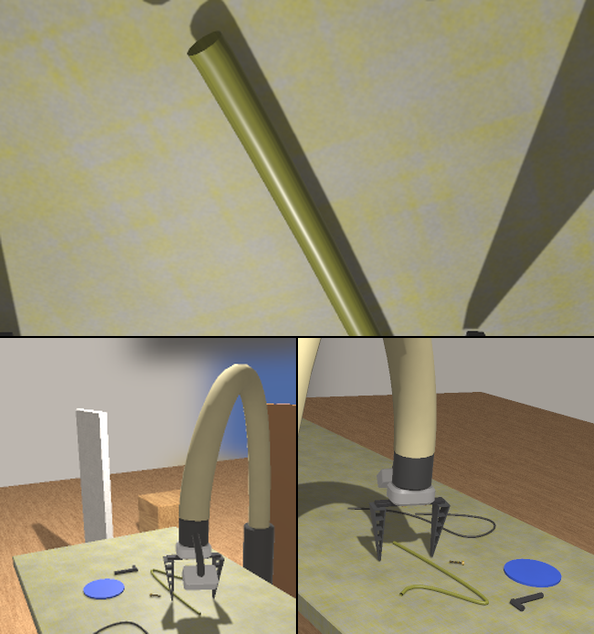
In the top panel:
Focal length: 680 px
How far are point <13, 240> and point <61, 164> from each other (cm)? Number only. 2
What distance is point <477, 137> from the camera at (cm)? Number only. 10
Determine whether point <13, 240> is positioned at a distance of less than 7 cm from the camera. Nope.
Camera distance of point <61, 164> (cm)? Number only. 11
